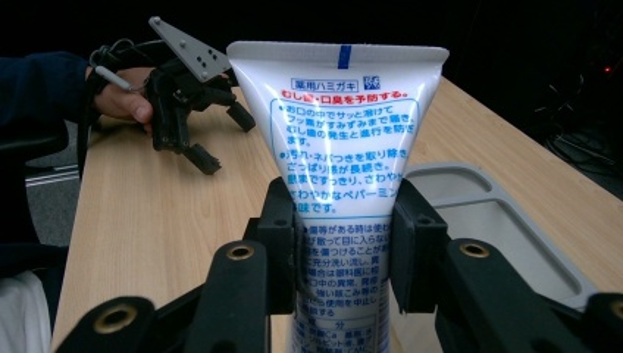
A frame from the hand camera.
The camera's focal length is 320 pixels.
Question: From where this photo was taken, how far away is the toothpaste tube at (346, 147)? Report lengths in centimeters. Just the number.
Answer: 8.2

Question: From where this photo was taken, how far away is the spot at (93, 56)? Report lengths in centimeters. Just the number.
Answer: 33.5

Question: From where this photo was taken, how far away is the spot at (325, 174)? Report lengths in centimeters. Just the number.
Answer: 8.1

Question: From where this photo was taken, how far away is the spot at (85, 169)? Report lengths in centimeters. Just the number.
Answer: 37.1

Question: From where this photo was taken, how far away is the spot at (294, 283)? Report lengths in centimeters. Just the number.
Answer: 7.8

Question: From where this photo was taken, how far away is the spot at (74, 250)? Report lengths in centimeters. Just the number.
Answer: 29.4

